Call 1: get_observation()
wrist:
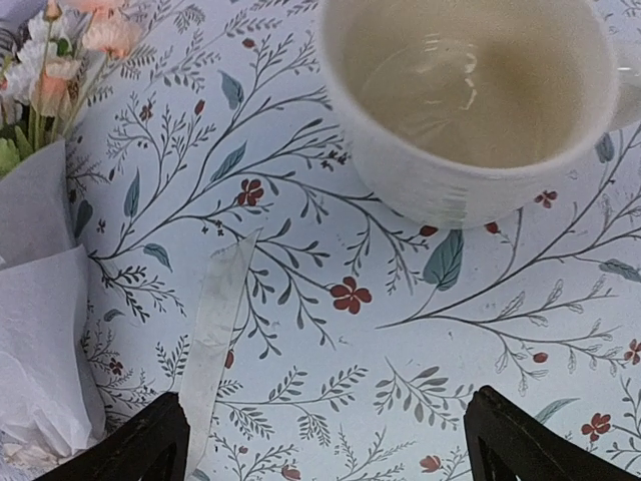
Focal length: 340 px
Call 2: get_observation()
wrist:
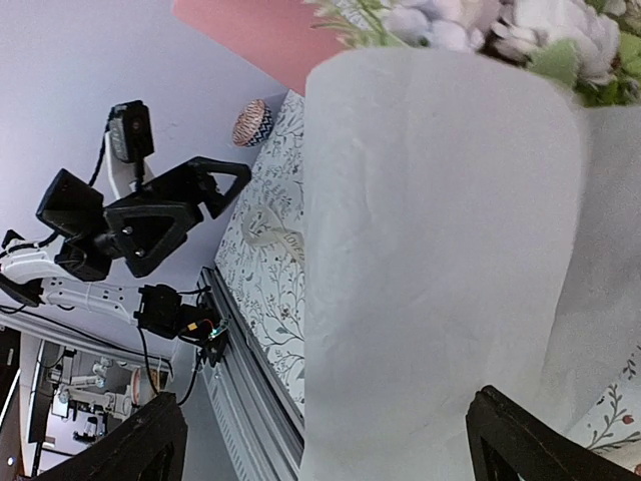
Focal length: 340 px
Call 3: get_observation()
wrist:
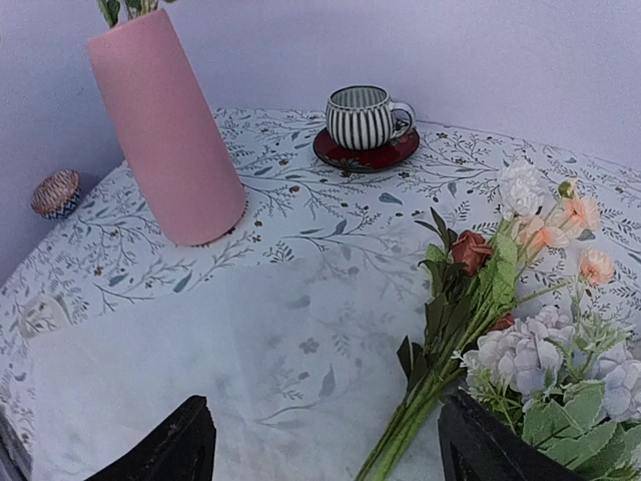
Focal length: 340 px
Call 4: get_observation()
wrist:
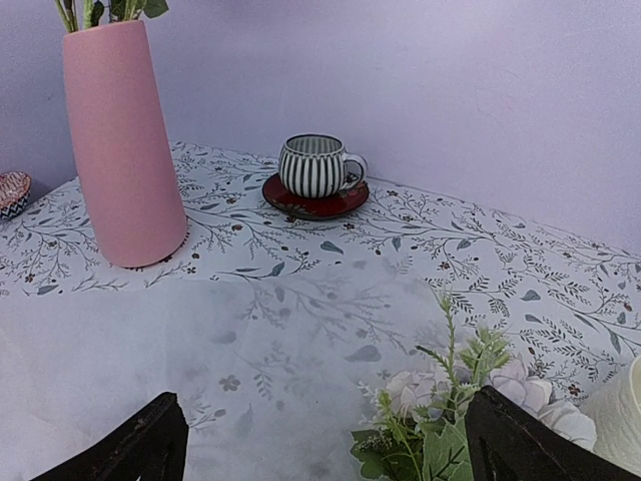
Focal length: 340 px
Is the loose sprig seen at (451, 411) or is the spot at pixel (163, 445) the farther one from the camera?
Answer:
Out of the loose sprig seen at (451, 411) and the spot at pixel (163, 445), the one further from the camera is the loose sprig seen at (451, 411).
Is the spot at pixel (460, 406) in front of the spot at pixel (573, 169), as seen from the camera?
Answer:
Yep.
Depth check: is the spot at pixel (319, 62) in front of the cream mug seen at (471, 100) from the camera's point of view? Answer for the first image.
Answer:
Yep.
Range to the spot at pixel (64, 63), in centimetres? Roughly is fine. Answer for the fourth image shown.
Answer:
The camera is separated from the spot at pixel (64, 63) by 24 cm.
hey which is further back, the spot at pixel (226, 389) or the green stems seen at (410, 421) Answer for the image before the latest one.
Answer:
Of the spot at pixel (226, 389) and the green stems seen at (410, 421), the one farther from the camera is the spot at pixel (226, 389).
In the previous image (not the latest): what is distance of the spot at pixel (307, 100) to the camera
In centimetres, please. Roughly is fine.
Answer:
The range from the camera to the spot at pixel (307, 100) is 61 cm.
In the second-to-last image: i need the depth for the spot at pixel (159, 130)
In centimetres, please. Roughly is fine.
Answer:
The camera is separated from the spot at pixel (159, 130) by 30 cm.
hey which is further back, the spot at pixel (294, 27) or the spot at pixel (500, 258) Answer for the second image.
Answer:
Out of the spot at pixel (294, 27) and the spot at pixel (500, 258), the one further from the camera is the spot at pixel (294, 27).
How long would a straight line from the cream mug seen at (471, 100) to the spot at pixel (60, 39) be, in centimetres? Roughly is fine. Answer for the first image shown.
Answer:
A string stretched from the cream mug seen at (471, 100) to the spot at pixel (60, 39) would measure 34 cm.
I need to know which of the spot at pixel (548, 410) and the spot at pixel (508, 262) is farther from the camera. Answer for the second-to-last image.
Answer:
Between the spot at pixel (548, 410) and the spot at pixel (508, 262), the more distant from the lens is the spot at pixel (508, 262).
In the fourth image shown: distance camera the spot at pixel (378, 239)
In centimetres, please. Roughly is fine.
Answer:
Along the camera's viewing axis, the spot at pixel (378, 239) is 44 cm out.
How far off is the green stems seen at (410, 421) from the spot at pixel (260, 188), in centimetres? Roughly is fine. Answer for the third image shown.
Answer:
distance from the spot at pixel (260, 188) to the green stems seen at (410, 421) is roughly 36 cm
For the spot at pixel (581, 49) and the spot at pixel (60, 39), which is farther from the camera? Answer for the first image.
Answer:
For the spot at pixel (581, 49) versus the spot at pixel (60, 39), the deeper object is the spot at pixel (60, 39).
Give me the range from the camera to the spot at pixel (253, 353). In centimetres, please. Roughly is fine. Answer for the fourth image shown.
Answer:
The spot at pixel (253, 353) sits 29 cm from the camera.
